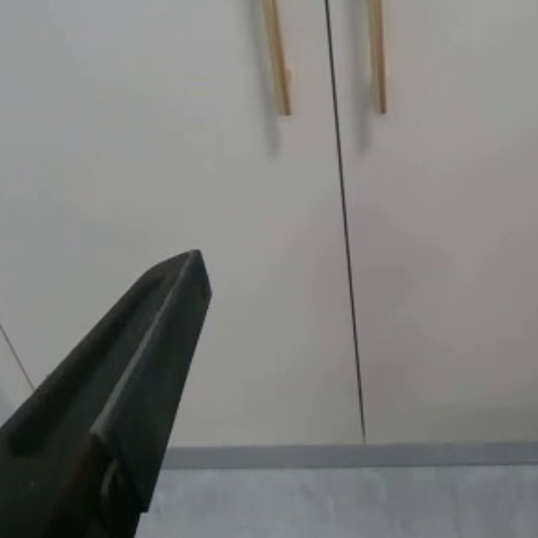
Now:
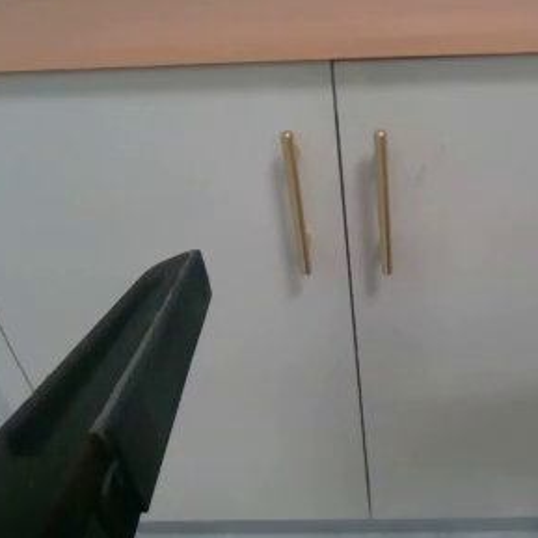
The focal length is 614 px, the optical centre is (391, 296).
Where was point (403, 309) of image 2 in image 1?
[399, 172]
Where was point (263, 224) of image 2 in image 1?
[235, 55]
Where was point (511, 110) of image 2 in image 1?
out of view
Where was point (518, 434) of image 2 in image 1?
[529, 337]
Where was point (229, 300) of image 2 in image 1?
[199, 159]
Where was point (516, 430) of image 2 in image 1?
[527, 333]
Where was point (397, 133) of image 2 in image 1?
out of view
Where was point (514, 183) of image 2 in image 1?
out of view
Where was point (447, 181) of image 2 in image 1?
out of view
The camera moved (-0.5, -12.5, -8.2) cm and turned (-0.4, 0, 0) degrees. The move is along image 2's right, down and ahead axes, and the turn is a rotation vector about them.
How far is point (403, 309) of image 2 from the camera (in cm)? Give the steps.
Same point in image 1: (399, 172)
Lens distortion: small
Without the rotation = (399, 172) rotated by (0.4, 0, 0) degrees = (399, 168)
Disparity in y = 168 - 309 = -141 px
Pixels from centre = 168 - 296 = -128 px
Depth = (focal length · move down - pixels from centre · move ahead) / disparity = (614 · (-12.5) - (-128) · (-8.2)) / (-141) = (-7675 - 1049.6) / (-141) = -8724.6 / (-141) = 61.9 cm
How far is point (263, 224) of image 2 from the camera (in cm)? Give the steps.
Same point in image 1: (235, 55)
Lens distortion: small
Without the rotation = (235, 55) rotated by (0.4, 0, 0) degrees = (235, 50)
Disparity in y = 50 - 224 = -174 px
Pixels from centre = 50 - 296 = -246 px
Depth = (focal length · move down - pixels from centre · move ahead) / disparity = (614 · (-12.5) - (-246) · (-8.2)) / (-174) = (-7675 - 2017.2) / (-174) = -9692.2 / (-174) = 55.7 cm
